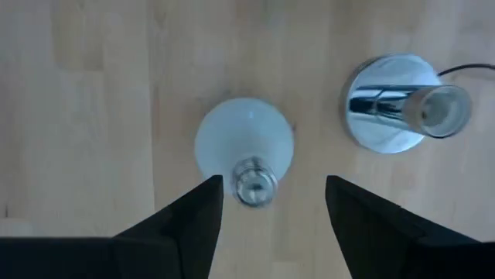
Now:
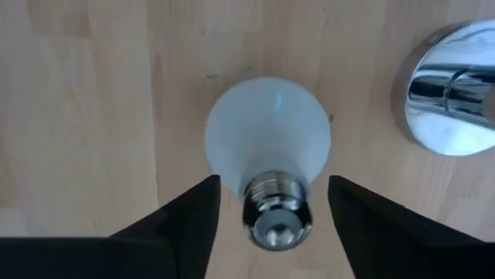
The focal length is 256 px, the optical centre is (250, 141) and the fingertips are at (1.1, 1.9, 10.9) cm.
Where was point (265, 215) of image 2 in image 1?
[246, 181]
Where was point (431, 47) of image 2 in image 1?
[359, 73]
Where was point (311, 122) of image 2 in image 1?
[277, 129]
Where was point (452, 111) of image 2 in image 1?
[381, 118]
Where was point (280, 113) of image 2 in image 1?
[252, 122]
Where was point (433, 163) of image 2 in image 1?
[376, 161]
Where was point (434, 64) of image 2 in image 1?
[365, 85]
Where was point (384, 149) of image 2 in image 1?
[336, 151]
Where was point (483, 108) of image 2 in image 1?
[402, 115]
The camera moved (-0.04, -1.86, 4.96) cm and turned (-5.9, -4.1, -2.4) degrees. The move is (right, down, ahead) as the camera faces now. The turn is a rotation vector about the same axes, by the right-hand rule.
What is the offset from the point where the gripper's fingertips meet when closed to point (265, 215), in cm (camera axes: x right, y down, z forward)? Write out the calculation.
Match in image 1: (246, 181)
Lens distortion: small
Without the rotation = (246, 181) rotated by (5.9, 4.1, 2.4) degrees = (263, 155)
Parallax in y = 155 − 215 = -60 px
Pixels from centre = 155 − 141 = 14 px
Depth = (focal length × move down − pixels from centre × move ahead) / parallax = (256 × (-1.86) − 14 × 4.96) / (-60) = (-476.16 − 69.44) / (-60) = -545.6 / (-60) = 9.1 cm
Right of the camera = (x − centre x) × depth / focal length = (265 − 250) × 9.1 / 256 = 0.5 cm
Down from the camera = (y − centre y) × depth / focal length = (215 − 141) × 9.1 / 256 = 2.6 cm
From the fingertips = (right, down, depth) − fingertips = (0.5, 2.6, 9.1) − (1.1, 1.9, 10.9) = (-0.6, 0.7, -1.8) cm
Is that point where the fingertips would close? yes
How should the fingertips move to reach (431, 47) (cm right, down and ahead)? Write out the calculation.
Match in image 1: (359, 73)
Lens distortion: small
Without the rotation = (359, 73) rotated by (5.9, 4.1, 2.4) degrees = (389, 46)
Parallax in x = 389 − 431 = -42 px
Pixels from centre = 389 − 250 = 139 px
Depth = (focal length × move right − pixels from centre × move ahead) / parallax = (256 × (-0.04) − 139 × 4.96) / (-42) = (-10.24 − 689.44) / (-42) = -699.68 / (-42) = 16.7 cm
Right of the camera ≈ 12.0 cm
Down from the camera ≈ -6.2 cm
From the fingertips = (right, down, depth) − fingertips = (12.0, -6.2, 16.7) − (1.1, 1.9, 10.9) = (10.9, -8.1, 5.8) cm
Is that point where the fingertips would close? no
